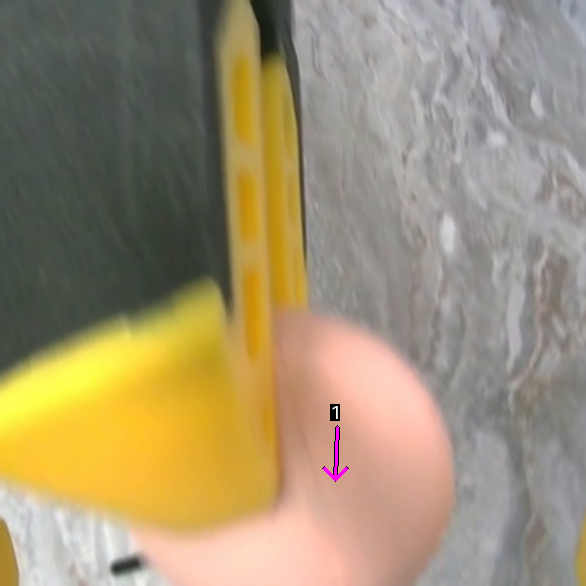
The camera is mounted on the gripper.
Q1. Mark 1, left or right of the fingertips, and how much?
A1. right by 0.5 cm

